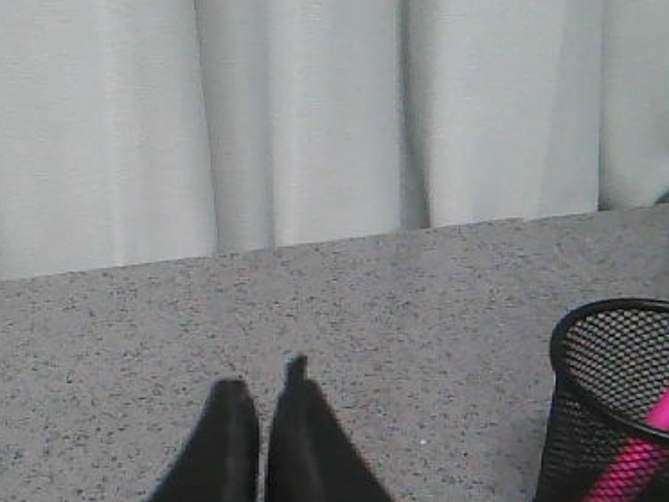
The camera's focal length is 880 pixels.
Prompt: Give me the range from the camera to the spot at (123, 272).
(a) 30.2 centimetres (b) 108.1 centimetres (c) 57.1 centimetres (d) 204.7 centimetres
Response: (c)

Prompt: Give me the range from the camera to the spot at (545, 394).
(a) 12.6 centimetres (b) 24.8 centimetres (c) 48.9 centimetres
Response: (c)

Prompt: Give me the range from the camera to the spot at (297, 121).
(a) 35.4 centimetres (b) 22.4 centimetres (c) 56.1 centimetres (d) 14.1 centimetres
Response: (c)

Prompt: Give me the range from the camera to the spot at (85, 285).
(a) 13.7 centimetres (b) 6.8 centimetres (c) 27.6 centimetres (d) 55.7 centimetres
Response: (d)

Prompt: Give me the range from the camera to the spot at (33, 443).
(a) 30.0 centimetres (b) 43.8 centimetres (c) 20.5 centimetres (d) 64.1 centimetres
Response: (b)

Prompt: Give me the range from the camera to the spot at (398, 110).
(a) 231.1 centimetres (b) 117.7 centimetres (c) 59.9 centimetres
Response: (c)

